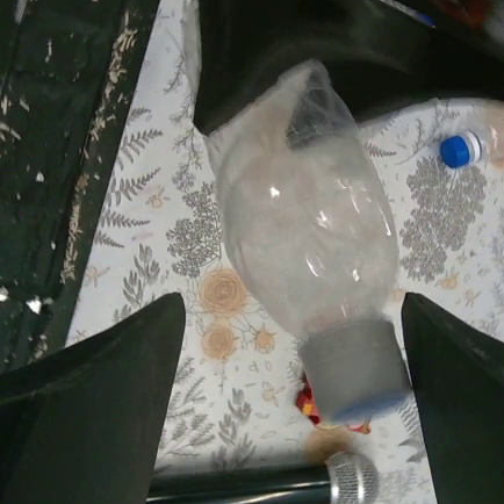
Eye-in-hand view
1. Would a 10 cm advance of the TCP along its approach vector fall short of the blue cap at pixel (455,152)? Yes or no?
yes
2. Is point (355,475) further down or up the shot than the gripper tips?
In the shot, point (355,475) appears further down.
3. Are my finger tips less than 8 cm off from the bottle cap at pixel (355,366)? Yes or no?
yes
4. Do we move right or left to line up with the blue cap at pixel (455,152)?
Right, I think.
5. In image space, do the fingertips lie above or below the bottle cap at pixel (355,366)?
In the picture, the fingertips are above the bottle cap at pixel (355,366).
